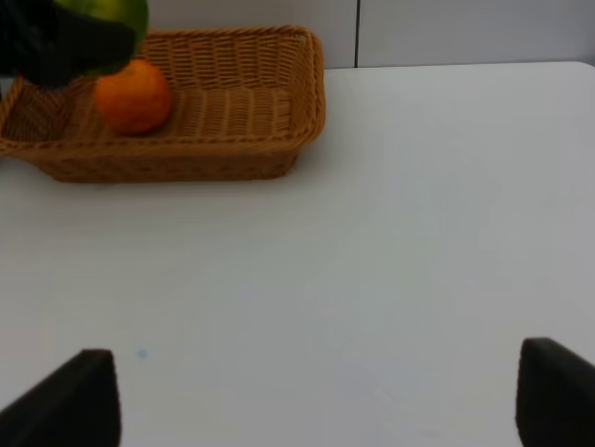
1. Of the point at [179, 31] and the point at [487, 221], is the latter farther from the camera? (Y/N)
N
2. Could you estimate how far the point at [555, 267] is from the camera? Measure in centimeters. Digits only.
47.1
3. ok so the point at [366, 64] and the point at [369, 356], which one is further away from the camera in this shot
point at [366, 64]
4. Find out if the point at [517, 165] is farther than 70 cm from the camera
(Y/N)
N
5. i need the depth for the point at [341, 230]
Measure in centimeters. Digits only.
50.8
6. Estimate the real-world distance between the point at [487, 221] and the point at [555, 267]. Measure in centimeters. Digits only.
6.8
